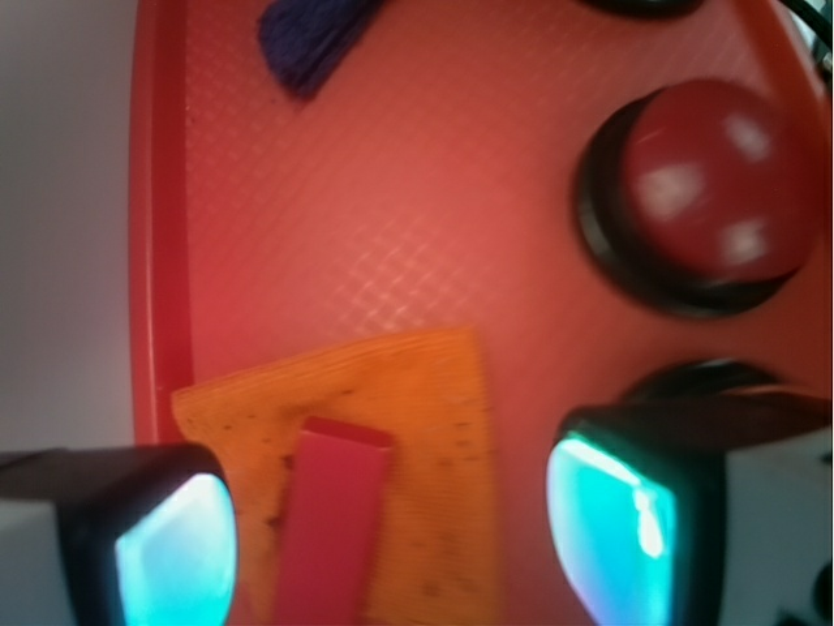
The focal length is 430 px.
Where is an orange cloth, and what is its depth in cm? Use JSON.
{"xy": [412, 385], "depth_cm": 14.6}
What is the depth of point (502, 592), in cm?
13.9
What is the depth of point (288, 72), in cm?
15.8
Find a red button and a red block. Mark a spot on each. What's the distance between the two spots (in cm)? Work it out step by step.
Red button: pixel (725, 185), depth ≈ 12.1 cm
Red block: pixel (343, 459), depth ≈ 13.6 cm
Difference across the image ≈ 14.3 cm
Depth difference = 13.6 - 12.1 = 1.5 cm
Distance = √(difference across the image² + depth difference²) = √(14.3² + 1.5²) = 14.4 cm
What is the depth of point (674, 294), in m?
0.137
